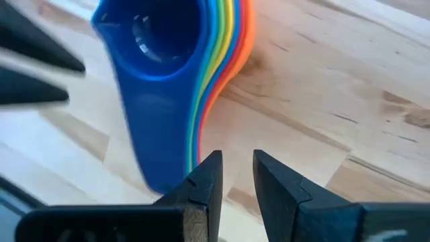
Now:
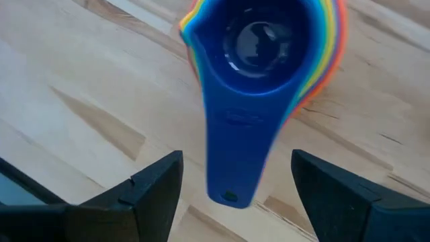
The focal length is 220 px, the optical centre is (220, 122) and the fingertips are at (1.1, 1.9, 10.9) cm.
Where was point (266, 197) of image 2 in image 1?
[229, 190]
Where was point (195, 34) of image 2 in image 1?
[99, 25]
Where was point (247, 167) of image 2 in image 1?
[174, 154]
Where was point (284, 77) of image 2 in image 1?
[186, 58]
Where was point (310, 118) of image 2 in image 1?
[261, 104]
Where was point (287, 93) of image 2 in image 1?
[189, 73]
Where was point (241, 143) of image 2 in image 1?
[162, 131]
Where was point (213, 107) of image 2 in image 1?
[128, 96]
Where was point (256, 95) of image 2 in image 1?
[161, 79]
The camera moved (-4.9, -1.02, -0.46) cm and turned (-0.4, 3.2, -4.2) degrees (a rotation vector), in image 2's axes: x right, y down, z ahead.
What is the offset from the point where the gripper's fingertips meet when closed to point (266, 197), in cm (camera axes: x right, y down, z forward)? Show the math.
Same point in image 1: (229, 190)
Lens distortion: small
Corrected for the turn = (229, 190) rotated by (0.4, -3.2, 4.2) degrees = (212, 188)
Disparity in x = 212 - 266 = -54 px
Pixels from centre = 212 - 220 = -8 px
Depth = (focal length × move right - pixels from centre × move ahead) / disparity = (220 × (-4.9) - (-8) × (-0.46)) / (-54) = (-1078 - 3.68) / (-54) = -1081.68 / (-54) = 20.0 cm
Right of the camera = (x - centre x) × depth / focal length = (266 - 220) × 20.0 / 220 = 4.2 cm
Down from the camera = (y - centre y) × depth / focal length = (197 - 122) × 20.0 / 220 = 6.8 cm
From the fingertips = (right, down, depth) - fingertips = (4.2, 6.8, 20.0) - (1.1, 1.9, 10.9) = (3.1, 4.9, 9.1) cm
Between the fingers? no
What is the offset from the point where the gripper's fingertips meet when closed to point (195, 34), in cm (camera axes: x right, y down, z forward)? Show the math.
Same point in image 1: (99, 25)
Lens distortion: small
Corrected for the turn = (99, 25) rotated by (0.4, -3.2, 4.2) degrees = (90, 11)
Disparity in x = 90 - 195 = -105 px
Pixels from centre = 90 - 220 = -130 px
Depth = (focal length × move right - pixels from centre × move ahead) / disparity = (220 × (-4.9) - (-130) × (-0.46)) / (-105) = (-1078 - 59.8) / (-105) = -1137.8 / (-105) = 10.8 cm
Right of the camera = (x - centre x) × depth / focal length = (195 - 220) × 10.8 / 220 = -1.2 cm
Down from the camera = (y - centre y) × depth / focal length = (34 - 122) × 10.8 / 220 = -4.3 cm
From the fingertips = (right, down, depth) - fingertips = (-1.2, -4.3, 10.8) - (1.1, 1.9, 10.9) = (-2.3, -6.2, -0.1) cm
Between the fingers? no
